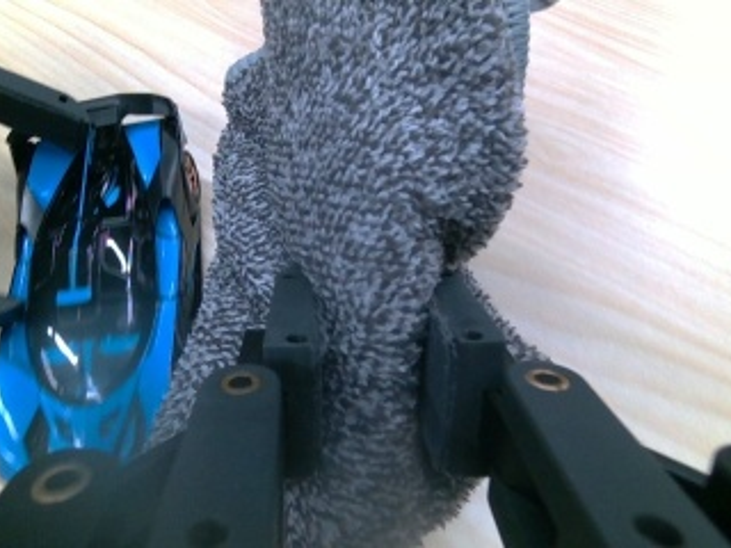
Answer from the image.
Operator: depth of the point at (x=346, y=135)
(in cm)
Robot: About 7.7 centimeters.
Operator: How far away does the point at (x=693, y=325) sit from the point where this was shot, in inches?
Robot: About 7.1 inches.
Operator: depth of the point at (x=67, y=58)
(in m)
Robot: About 0.246 meters.
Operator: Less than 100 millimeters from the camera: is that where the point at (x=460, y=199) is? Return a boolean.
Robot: True
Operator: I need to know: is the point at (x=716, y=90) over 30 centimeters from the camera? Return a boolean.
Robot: False
